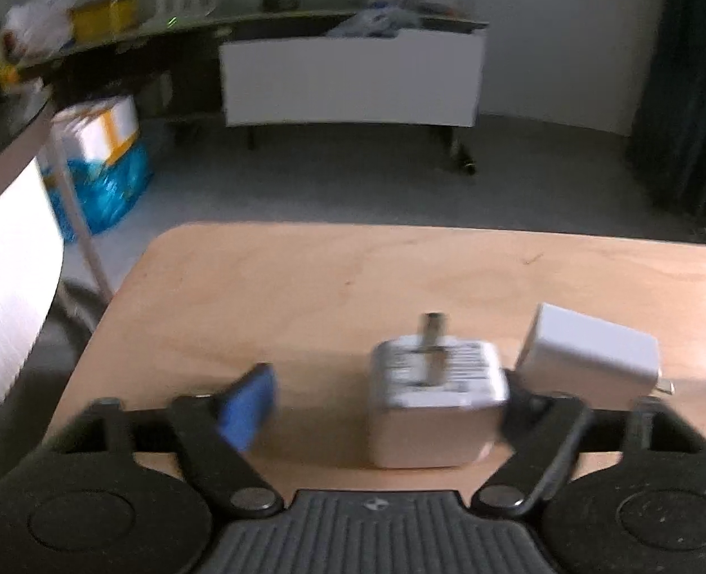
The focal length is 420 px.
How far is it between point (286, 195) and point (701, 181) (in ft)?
3.774

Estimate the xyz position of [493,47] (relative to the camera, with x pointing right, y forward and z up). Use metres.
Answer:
(0.439, 1.134, 0.766)

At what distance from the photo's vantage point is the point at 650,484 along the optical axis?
0.053 metres

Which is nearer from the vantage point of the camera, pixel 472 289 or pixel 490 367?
pixel 490 367

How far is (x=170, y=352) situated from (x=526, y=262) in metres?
0.198

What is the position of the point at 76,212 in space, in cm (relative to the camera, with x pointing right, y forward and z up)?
(-36.6, 46.1, 9.5)

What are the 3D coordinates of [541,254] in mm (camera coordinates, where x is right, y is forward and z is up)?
(114, 236, 20)

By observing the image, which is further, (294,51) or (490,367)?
(294,51)

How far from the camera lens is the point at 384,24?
0.807m

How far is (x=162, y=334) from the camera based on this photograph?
0.621 ft

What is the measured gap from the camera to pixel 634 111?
46.87 inches

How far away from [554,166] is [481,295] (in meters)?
1.149

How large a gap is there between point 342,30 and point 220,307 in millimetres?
834

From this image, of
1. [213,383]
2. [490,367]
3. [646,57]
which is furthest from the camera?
[646,57]

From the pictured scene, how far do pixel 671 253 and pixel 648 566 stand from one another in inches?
11.24

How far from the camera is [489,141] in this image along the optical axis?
1242 mm

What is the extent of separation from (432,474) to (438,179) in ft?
3.302

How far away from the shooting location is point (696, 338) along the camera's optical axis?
181 millimetres

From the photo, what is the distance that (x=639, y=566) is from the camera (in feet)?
0.124

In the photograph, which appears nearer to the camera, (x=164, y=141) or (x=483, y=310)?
(x=483, y=310)

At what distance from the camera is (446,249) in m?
0.240

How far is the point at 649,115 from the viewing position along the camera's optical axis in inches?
41.25

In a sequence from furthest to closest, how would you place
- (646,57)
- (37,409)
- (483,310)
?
(646,57) → (37,409) → (483,310)
